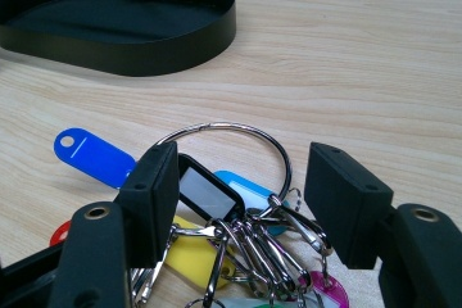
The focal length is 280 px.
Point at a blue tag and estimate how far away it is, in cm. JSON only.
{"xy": [84, 150], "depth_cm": 15.0}
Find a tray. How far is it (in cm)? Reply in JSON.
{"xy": [123, 34], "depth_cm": 29.0}
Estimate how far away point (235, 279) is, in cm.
11.2
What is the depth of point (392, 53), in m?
0.23
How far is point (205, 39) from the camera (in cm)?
22.7
